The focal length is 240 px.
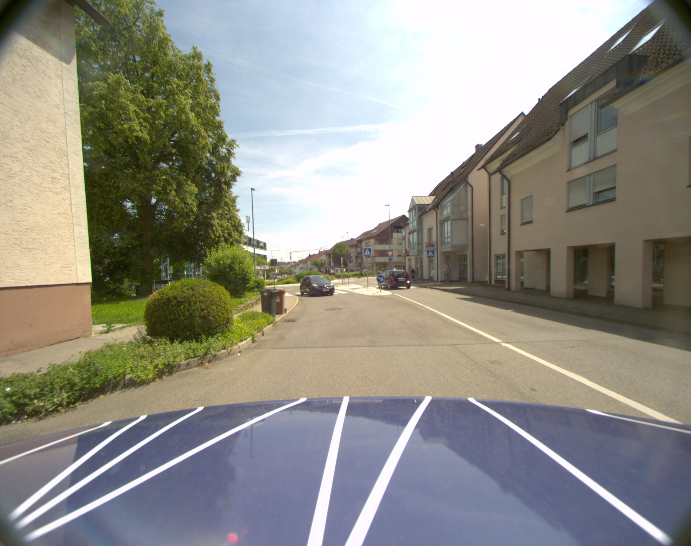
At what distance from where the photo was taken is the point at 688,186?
6683mm

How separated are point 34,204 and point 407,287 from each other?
60.3 ft

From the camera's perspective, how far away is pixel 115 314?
882 centimetres

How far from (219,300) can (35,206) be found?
374 centimetres

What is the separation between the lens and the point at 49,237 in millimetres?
4757

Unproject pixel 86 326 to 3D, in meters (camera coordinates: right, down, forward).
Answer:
(-5.71, 1.12, 5.33)

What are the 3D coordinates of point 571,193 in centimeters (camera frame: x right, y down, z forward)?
(936, -341, 1008)

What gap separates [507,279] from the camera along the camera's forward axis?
46.4ft

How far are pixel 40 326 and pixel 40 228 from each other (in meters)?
1.88

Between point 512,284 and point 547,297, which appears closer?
point 547,297

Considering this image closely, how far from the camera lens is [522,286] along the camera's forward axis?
14867 mm

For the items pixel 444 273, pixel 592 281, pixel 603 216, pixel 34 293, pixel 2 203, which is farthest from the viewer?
pixel 444 273

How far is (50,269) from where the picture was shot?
15.6ft

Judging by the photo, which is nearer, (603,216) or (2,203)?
(2,203)

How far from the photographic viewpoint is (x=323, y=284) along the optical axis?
666 inches

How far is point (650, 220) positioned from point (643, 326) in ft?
14.6

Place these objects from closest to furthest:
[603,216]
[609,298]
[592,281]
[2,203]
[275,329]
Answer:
1. [2,203]
2. [275,329]
3. [603,216]
4. [609,298]
5. [592,281]

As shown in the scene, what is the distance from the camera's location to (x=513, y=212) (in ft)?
44.2

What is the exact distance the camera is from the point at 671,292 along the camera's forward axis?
331 inches

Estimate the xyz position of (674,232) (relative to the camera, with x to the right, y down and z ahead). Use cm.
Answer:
(943, -126, 697)

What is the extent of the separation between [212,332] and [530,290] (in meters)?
15.3

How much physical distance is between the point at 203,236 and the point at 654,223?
65.2 ft

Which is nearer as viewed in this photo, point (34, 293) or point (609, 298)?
point (34, 293)
